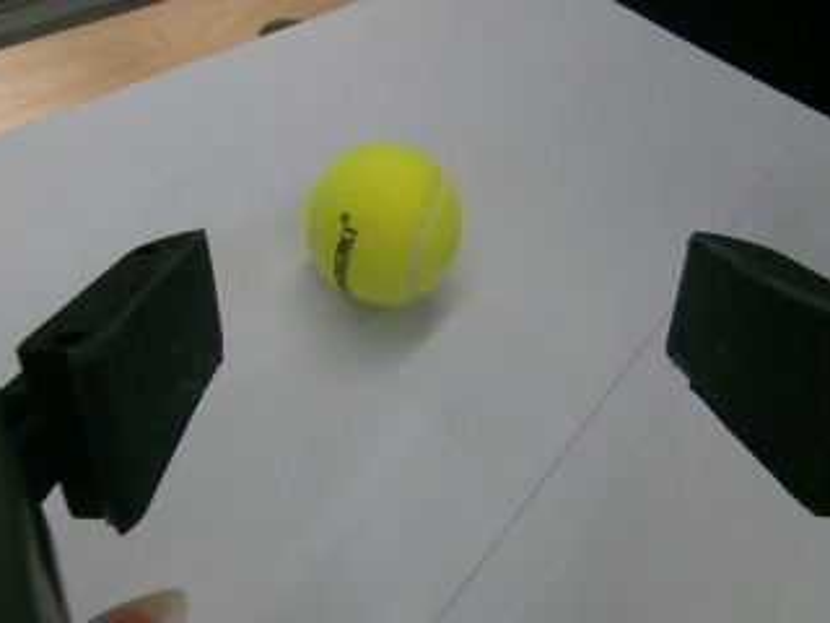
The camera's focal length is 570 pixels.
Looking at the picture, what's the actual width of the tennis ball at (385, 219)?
0.061 m
